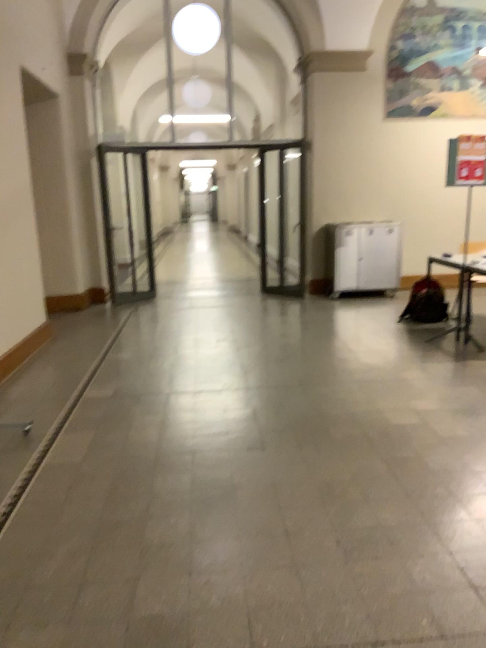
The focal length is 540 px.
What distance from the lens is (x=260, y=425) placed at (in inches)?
132

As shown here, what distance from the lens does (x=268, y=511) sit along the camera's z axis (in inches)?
95.5

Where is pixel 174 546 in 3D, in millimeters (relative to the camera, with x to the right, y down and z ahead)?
(-272, 928, 2191)

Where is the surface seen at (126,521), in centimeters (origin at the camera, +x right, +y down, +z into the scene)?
(-51, 90, 238)

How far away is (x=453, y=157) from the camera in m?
4.71

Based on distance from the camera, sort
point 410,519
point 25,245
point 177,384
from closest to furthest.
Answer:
point 410,519 < point 177,384 < point 25,245

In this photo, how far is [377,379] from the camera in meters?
4.09

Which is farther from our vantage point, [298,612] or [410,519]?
[410,519]

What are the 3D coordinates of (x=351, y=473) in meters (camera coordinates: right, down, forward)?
(0.55, 0.79, 2.74)

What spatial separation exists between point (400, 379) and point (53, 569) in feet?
9.19

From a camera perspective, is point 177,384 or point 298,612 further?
point 177,384

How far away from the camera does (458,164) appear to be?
4719mm

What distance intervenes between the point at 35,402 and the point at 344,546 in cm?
254

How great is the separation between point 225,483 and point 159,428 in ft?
2.67

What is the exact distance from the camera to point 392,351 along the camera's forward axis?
4.77 meters

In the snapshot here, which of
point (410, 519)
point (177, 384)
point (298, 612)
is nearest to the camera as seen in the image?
point (298, 612)

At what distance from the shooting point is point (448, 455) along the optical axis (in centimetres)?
289

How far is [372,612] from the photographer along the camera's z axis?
1818 mm

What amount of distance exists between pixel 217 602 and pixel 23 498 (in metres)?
1.20

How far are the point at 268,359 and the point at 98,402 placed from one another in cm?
153

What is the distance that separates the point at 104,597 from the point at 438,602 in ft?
3.81

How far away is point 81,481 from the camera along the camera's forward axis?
274 cm

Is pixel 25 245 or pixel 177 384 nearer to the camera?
pixel 177 384
